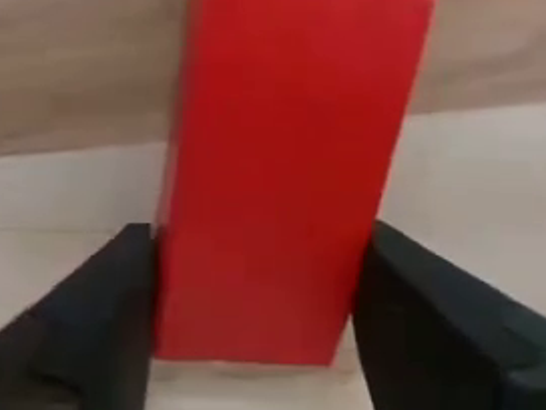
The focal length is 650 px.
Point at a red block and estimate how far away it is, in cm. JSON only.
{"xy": [282, 155], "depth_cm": 8.9}
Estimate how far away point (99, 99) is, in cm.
10.1
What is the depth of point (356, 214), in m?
0.093
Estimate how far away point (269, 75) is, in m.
0.084
